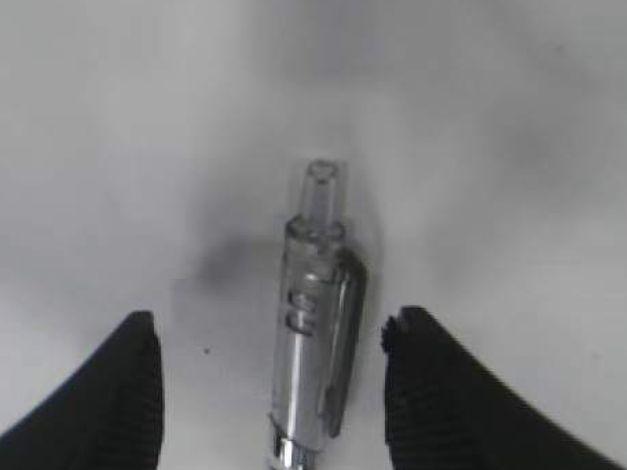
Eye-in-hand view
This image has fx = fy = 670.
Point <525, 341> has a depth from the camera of 14cm.
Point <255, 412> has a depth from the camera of 15cm.
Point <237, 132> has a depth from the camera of 12cm.
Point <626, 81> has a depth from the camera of 11cm.
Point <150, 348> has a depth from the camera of 11cm.
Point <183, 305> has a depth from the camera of 13cm.
